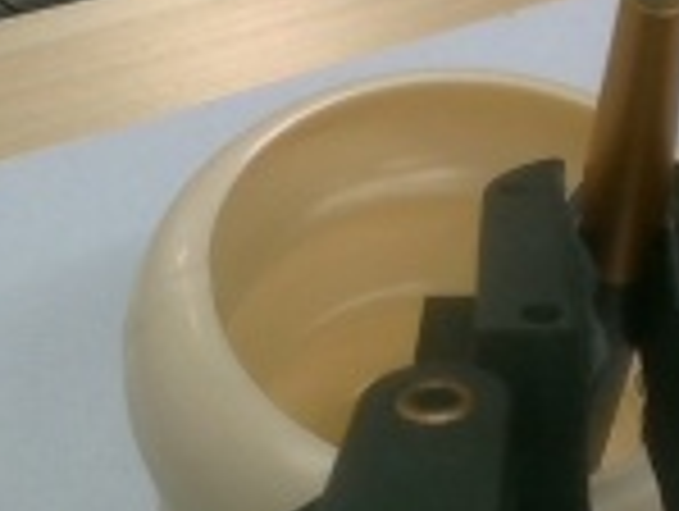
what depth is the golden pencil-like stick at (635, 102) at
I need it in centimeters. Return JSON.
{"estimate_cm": 8.0}
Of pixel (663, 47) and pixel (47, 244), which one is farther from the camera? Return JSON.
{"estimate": "pixel (47, 244)"}
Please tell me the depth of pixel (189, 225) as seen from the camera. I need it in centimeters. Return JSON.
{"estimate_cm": 14.8}
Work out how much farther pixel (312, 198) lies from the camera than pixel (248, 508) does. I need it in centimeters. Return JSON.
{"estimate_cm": 5.3}
